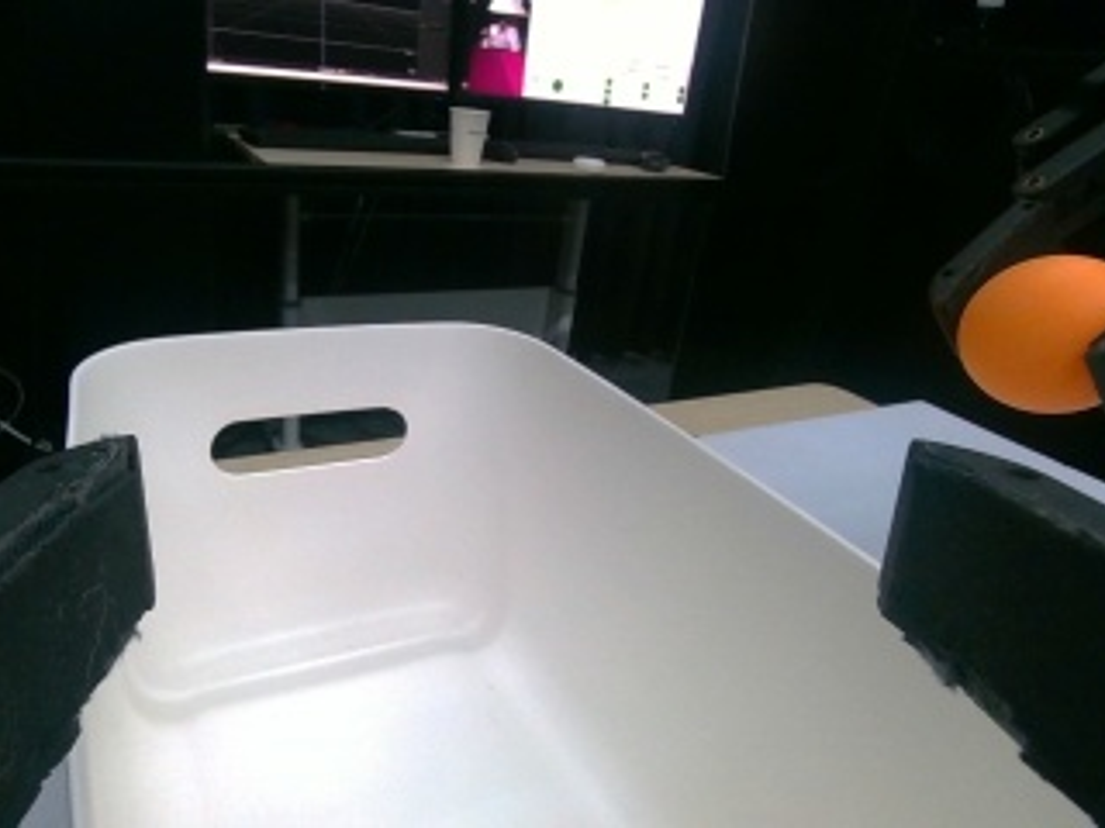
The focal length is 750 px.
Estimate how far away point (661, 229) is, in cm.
226.5
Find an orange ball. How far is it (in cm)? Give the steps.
Position in the image: (1044, 305)
Opposite edges: (1010, 405), (1075, 257)
Span in the image = sqrt((1075 - 1010)^2 + (405 - 257)^2) = 162 px
True span ≈ 4.0 cm
Depth = focal length * true span / span in the image = 750 * 4.0 / 162 = 18.5 cm
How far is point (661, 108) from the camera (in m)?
1.98
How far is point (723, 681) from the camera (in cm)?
24.4
